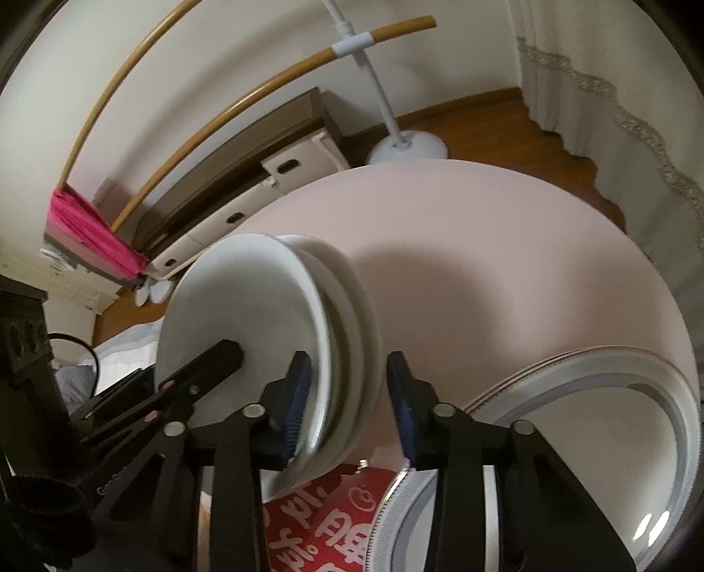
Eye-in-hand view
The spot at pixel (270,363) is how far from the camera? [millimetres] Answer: 145
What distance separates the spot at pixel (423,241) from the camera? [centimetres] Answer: 17.8
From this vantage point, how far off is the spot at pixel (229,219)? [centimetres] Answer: 120.3
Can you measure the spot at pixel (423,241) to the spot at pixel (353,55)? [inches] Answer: 35.2
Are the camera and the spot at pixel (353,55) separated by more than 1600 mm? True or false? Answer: False
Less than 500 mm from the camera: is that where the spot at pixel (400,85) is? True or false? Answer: False
